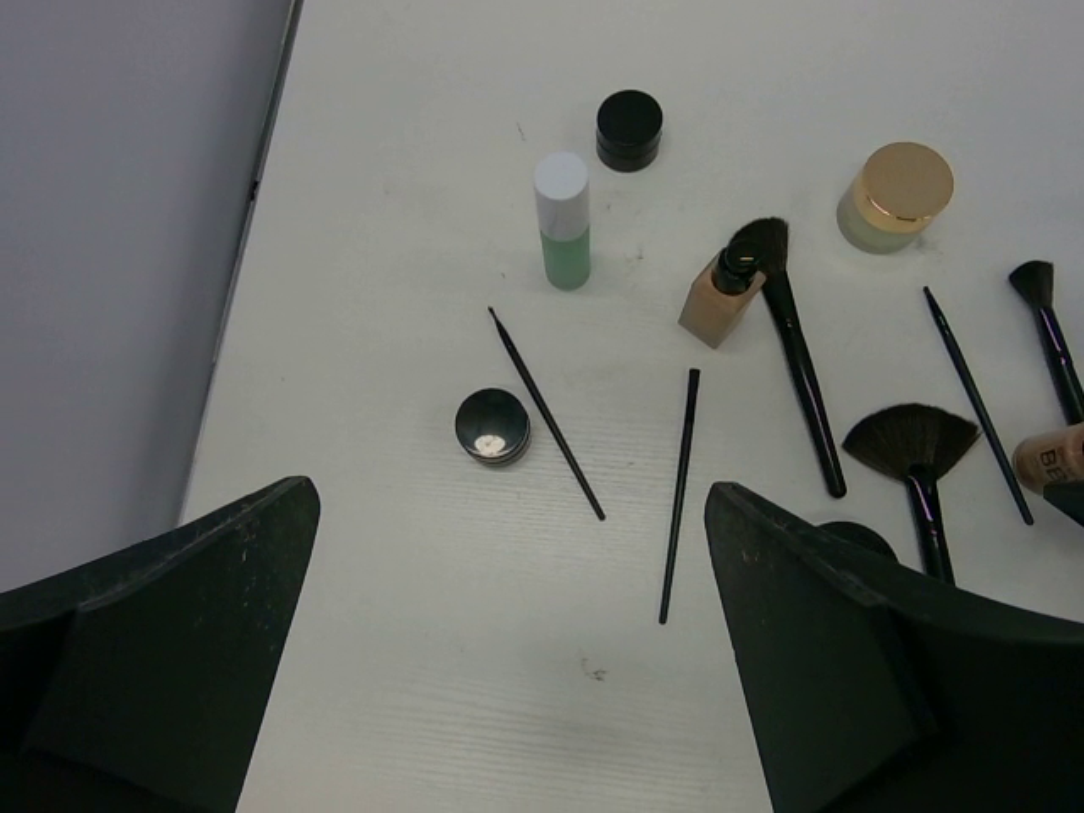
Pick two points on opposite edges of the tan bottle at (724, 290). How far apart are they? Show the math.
Actual size ~ 3.1 cm
Opposite edges: (700, 274), (745, 304)
Apparent size = sqrt((745 - 700)**2 + (304 - 274)**2) = 54 px
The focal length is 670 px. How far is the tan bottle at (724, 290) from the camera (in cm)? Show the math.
Depth = focal length * actual size / apparent size = 670 * 3.1 / 54 = 38.5 cm
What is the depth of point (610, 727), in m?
0.390
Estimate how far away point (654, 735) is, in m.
0.387
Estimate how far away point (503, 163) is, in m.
0.483
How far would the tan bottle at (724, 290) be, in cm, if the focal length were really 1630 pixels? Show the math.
Depth = focal length * actual size / apparent size = 1630 * 3.1 / 54 = 93.6 cm
